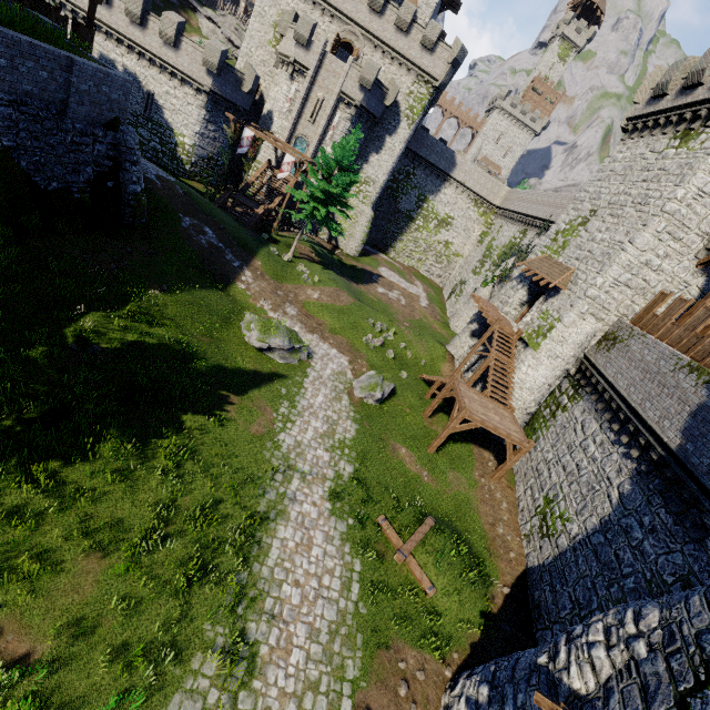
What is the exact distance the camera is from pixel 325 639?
9430 millimetres

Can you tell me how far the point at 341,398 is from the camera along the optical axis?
18.8 meters

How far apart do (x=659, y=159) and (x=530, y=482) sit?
62.0 ft

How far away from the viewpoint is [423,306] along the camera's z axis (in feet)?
134

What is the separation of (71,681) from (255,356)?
1279 centimetres

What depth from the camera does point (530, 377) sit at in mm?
20938

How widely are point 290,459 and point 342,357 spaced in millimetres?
9784

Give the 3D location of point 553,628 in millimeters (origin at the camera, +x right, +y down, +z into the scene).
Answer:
(6694, 9244, 12000)

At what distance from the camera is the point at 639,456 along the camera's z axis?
13.2m

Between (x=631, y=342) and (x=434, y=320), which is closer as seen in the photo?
(x=631, y=342)

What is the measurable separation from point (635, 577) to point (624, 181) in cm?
2162

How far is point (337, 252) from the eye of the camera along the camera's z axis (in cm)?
4034

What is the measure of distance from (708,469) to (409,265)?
150 feet

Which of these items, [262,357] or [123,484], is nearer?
[123,484]

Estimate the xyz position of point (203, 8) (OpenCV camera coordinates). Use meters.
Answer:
(-25.31, -57.95, 59.34)

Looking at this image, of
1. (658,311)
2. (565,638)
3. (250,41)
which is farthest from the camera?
(250,41)

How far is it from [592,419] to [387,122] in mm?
36865

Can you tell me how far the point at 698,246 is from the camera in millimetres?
17766

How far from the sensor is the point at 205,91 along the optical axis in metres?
32.2

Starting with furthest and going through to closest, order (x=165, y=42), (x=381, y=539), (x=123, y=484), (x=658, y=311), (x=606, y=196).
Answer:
(x=165, y=42)
(x=606, y=196)
(x=658, y=311)
(x=381, y=539)
(x=123, y=484)

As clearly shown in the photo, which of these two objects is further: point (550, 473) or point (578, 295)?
point (578, 295)

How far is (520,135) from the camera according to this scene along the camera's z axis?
7438cm

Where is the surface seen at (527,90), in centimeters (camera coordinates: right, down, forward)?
(3566, -5469, 7338)
